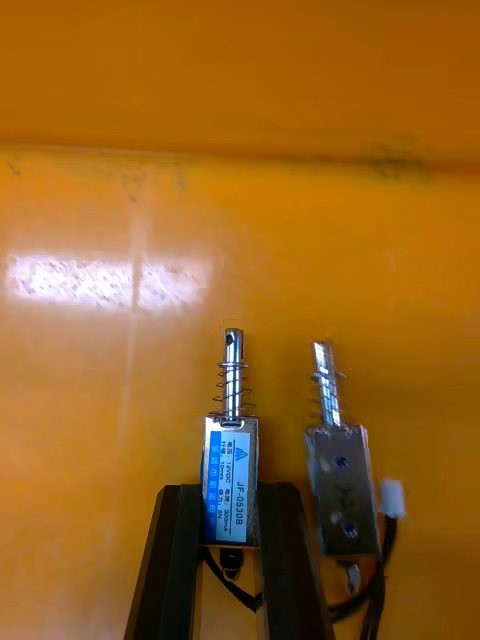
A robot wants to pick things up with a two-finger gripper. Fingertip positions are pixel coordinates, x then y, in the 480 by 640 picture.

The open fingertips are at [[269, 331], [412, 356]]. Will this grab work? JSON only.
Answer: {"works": false, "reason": "misses"}

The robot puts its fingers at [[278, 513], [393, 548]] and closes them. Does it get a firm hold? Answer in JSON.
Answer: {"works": true}

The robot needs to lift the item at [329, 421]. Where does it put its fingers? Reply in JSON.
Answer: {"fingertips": [[267, 460], [405, 456]]}

